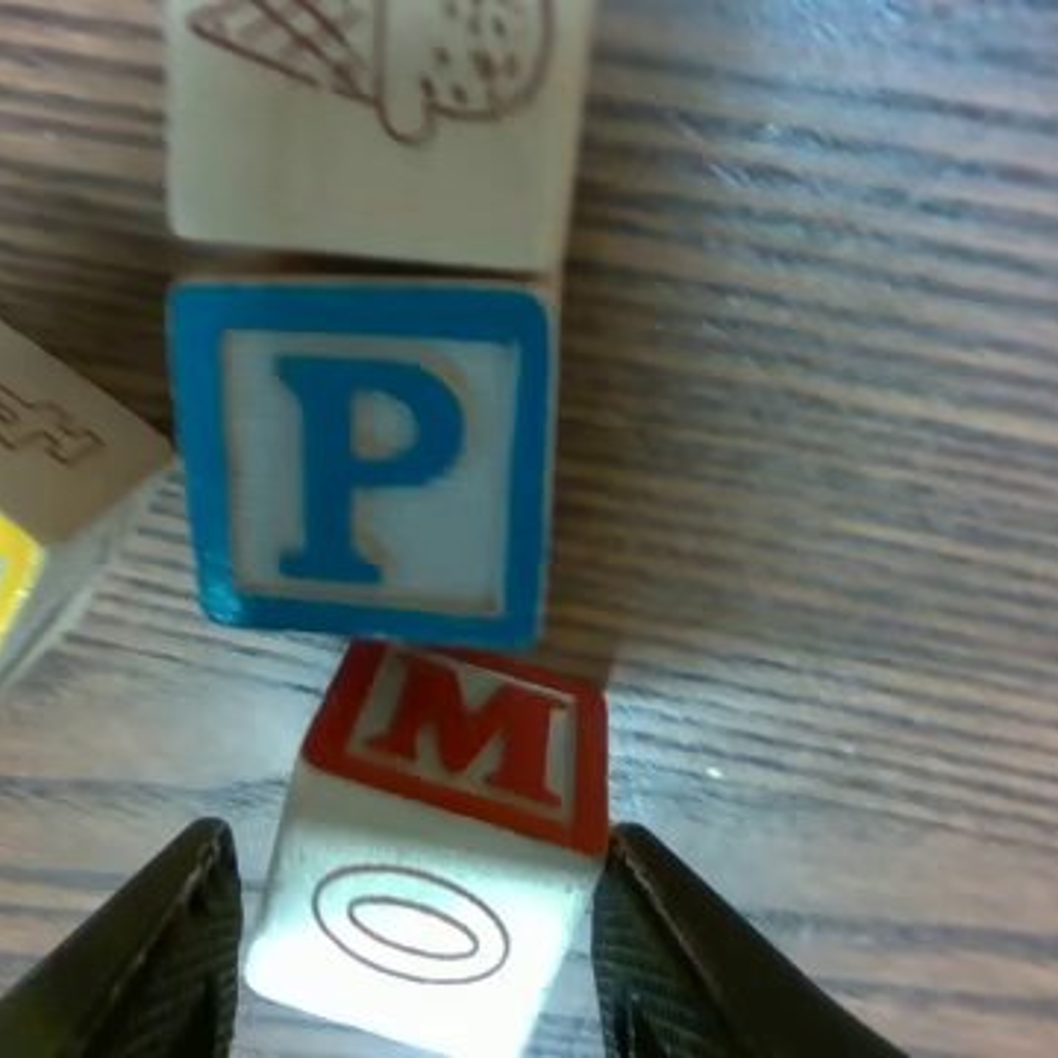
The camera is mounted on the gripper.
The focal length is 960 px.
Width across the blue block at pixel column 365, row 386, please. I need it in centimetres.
2.9cm
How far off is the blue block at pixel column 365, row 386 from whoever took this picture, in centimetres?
7.3cm
